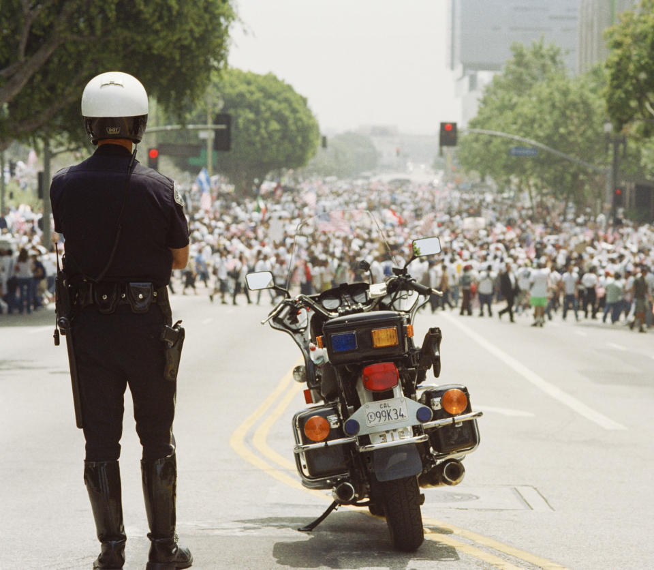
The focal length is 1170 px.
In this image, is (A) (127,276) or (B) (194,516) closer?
(A) (127,276)

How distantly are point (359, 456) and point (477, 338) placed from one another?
59.1 ft

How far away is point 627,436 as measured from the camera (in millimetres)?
10414

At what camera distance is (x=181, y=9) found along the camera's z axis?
2456cm

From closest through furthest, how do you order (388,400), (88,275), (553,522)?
1. (88,275)
2. (388,400)
3. (553,522)

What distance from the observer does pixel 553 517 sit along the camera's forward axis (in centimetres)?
654

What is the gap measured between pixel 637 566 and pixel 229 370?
11.1 metres

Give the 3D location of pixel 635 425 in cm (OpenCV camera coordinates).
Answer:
(300, 136, 1130)

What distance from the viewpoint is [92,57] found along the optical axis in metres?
24.6

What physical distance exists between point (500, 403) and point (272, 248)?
25091mm

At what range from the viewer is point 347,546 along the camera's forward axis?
5.53m

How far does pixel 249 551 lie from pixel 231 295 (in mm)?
32596

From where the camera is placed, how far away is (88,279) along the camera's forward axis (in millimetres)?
4520

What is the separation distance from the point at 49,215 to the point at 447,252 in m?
13.6

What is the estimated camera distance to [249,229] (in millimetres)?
50594

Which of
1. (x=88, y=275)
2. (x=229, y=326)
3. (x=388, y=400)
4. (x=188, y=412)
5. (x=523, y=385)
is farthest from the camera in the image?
(x=229, y=326)

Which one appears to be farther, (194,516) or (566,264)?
(566,264)

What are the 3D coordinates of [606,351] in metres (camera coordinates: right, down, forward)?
(5.19, 1.23, 21.66)

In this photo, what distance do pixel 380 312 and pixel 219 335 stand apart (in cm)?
1735

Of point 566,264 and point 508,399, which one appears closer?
point 508,399

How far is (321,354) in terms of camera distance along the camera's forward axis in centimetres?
592

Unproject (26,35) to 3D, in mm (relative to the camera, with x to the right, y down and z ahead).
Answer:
(-5985, -4955, 23203)

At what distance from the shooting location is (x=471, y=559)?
529 centimetres
